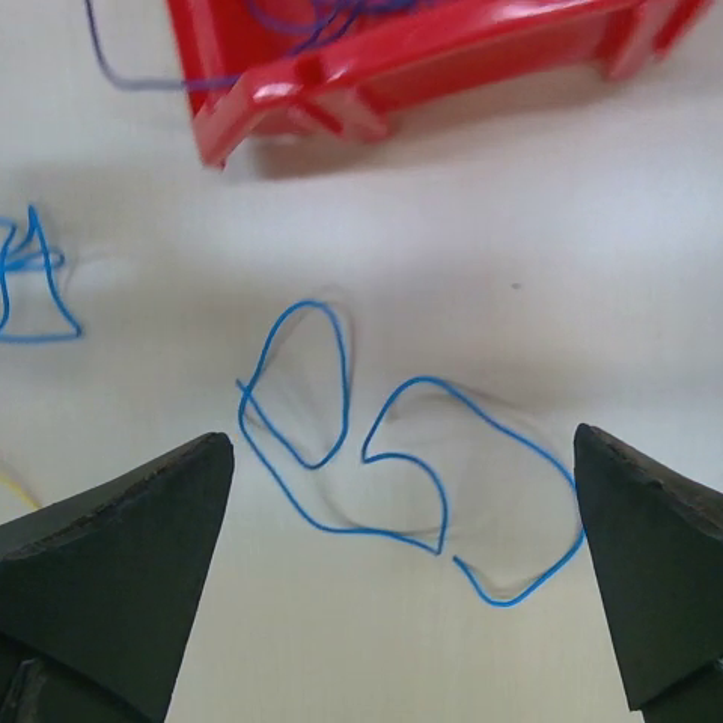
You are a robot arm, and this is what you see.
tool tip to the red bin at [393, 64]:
3.6 inches
